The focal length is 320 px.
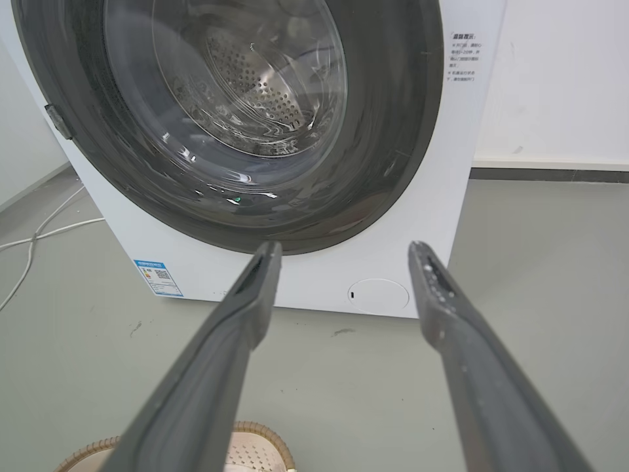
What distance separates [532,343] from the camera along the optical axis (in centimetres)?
60.3

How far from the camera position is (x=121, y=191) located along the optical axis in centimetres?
51.9

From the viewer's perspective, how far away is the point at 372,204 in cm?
41.5

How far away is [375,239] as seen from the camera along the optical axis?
0.523 meters

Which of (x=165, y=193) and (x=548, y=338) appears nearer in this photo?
(x=165, y=193)

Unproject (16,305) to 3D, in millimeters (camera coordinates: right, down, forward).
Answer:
(-767, 179, 856)

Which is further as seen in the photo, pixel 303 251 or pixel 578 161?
pixel 578 161

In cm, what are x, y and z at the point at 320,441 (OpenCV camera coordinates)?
(1.0, 33.3, 52.1)

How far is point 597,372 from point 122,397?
886 mm

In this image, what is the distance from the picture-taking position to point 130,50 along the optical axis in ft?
1.381

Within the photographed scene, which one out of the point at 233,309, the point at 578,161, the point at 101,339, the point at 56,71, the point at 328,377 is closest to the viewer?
the point at 233,309

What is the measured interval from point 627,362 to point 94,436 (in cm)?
97.1

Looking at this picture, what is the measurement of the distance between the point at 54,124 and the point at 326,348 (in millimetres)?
572

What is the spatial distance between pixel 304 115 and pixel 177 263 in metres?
0.408

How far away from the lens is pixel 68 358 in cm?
70.6

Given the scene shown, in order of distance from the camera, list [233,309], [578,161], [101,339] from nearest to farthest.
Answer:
[233,309] → [101,339] → [578,161]

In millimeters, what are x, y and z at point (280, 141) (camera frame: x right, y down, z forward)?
(-51, -144, 492)

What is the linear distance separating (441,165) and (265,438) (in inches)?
16.06

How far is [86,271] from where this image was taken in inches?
36.60

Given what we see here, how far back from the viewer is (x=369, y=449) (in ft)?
1.649

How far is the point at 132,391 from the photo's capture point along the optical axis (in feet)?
2.066

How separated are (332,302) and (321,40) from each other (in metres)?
0.469

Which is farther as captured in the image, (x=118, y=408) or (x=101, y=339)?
(x=101, y=339)
